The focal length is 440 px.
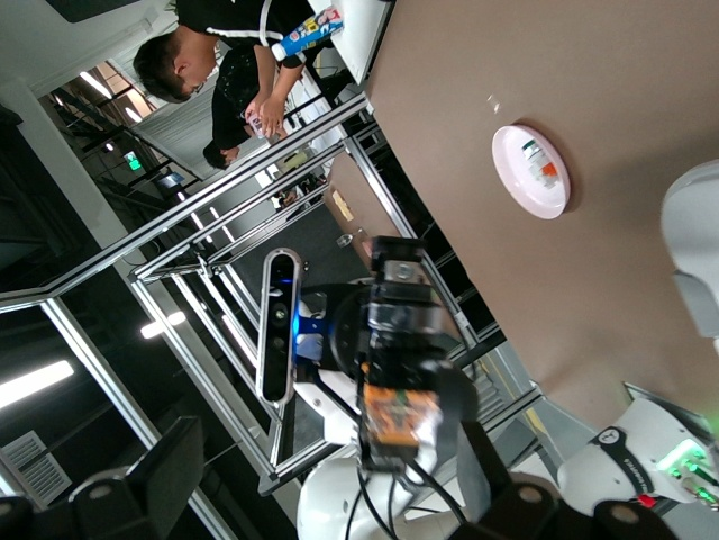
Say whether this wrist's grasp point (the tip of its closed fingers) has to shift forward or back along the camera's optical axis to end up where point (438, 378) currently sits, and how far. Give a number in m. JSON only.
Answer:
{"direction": "forward", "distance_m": 0.074}

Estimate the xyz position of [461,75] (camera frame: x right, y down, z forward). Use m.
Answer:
(0.180, -0.357, 0.789)

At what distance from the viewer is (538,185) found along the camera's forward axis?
0.75m

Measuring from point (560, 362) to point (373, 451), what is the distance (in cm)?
109.2

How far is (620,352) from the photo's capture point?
85.9 centimetres

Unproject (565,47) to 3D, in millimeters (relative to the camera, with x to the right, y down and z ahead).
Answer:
(255, -280, 540)

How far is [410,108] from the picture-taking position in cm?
107.6

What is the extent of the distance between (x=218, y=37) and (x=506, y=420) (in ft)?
5.61

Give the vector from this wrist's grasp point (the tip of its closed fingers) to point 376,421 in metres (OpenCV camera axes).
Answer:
(0.019, 0.022, 0.073)

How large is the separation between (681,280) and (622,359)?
23.01 inches

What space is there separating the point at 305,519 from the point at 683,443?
2.251 feet

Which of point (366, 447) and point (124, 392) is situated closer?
point (366, 447)

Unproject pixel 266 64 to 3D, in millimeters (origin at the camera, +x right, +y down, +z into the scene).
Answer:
(-405, -877, 1833)

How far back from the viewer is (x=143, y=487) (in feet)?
0.37

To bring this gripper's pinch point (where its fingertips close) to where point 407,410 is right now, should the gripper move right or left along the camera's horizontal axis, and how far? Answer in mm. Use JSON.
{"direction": "right", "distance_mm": 35}

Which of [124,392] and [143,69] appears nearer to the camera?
[124,392]

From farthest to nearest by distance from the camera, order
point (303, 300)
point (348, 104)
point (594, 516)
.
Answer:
point (348, 104)
point (303, 300)
point (594, 516)

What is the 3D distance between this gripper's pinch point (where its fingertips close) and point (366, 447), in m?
0.09

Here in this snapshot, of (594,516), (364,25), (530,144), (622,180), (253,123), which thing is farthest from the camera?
(253,123)

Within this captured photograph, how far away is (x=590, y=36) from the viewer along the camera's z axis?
1.640 ft

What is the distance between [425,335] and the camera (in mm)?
240

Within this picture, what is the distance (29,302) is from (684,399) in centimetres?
159.4

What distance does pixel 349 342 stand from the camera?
0.995ft

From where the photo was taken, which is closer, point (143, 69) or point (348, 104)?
point (348, 104)

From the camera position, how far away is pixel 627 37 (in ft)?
1.51

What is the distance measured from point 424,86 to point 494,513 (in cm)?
96.9

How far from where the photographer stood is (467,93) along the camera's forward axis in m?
0.81
